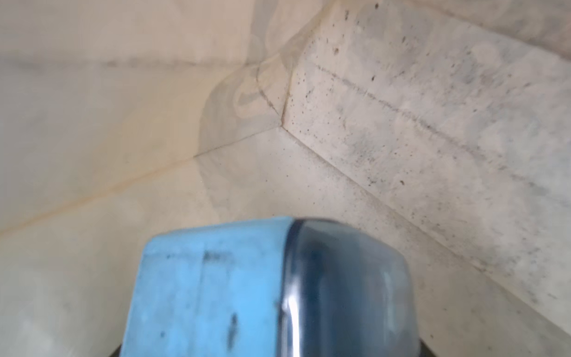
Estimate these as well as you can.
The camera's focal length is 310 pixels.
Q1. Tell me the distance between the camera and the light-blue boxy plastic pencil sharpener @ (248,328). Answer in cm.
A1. 6.3

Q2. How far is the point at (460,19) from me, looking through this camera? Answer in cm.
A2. 16.7

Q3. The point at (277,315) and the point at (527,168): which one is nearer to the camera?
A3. point at (277,315)

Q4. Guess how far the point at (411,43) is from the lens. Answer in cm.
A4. 18.2

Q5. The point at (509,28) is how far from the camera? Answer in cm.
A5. 15.5

